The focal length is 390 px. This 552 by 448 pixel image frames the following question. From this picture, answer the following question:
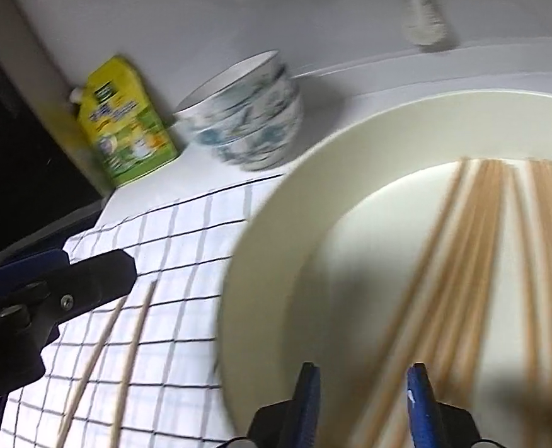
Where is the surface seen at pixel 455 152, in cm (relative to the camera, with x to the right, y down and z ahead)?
(13.0, -5.7, 26.4)

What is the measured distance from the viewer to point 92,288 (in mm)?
131

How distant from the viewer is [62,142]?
19.16 inches

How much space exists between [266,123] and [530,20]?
0.315m

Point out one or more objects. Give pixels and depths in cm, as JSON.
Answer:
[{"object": "loose chopsticks", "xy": [486, 287], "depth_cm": 19.3}, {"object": "cream basin", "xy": [259, 249], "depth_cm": 23.0}]

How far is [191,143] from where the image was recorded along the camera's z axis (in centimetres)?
54.4

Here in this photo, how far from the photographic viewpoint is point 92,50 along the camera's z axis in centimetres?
45.8

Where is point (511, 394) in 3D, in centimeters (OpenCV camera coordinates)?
(11.3, 8.1, 14.9)

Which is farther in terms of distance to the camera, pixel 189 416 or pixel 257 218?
pixel 189 416

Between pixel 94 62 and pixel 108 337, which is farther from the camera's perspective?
pixel 94 62

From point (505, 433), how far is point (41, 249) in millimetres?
702

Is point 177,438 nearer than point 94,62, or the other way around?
point 177,438

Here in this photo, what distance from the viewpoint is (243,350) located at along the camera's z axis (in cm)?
19.3

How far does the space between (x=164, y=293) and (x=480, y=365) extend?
27.8cm

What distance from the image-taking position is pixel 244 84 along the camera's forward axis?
1.090 feet

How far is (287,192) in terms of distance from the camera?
0.806ft

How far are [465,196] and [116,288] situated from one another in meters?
0.221

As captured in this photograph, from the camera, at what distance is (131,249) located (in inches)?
16.45
